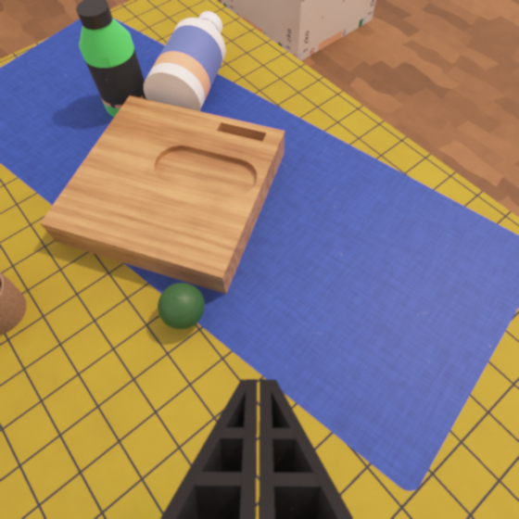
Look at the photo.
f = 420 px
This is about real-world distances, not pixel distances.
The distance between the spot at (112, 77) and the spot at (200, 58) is 9 centimetres.
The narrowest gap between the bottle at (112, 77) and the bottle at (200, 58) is 1 centimetre.
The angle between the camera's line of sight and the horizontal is 61 deg.
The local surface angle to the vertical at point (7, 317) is 5 deg.
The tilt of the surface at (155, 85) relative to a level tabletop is 90 deg.
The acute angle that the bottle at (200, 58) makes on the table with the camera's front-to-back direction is 17 deg.
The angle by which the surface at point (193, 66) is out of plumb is 51 deg.
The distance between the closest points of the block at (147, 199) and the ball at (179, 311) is 1 centimetre.
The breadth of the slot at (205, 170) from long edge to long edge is 5 centimetres.
